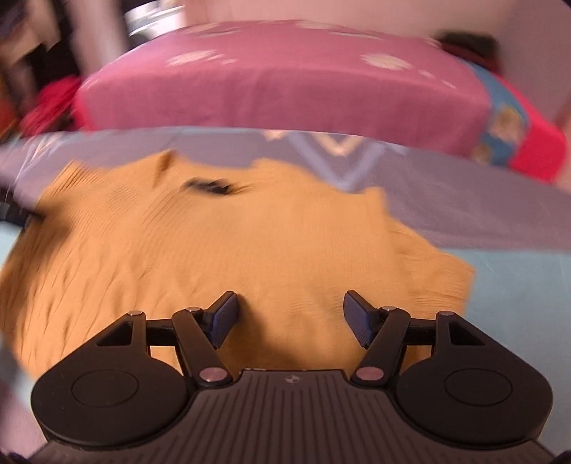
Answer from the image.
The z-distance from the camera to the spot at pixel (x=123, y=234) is 21.4 cm.
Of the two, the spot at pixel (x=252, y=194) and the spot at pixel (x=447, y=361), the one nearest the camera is the spot at pixel (x=447, y=361).
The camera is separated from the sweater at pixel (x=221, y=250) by 20.0 cm.
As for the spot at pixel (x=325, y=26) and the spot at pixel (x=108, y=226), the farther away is the spot at pixel (x=325, y=26).
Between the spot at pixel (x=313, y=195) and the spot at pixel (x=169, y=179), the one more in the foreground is the spot at pixel (x=313, y=195).
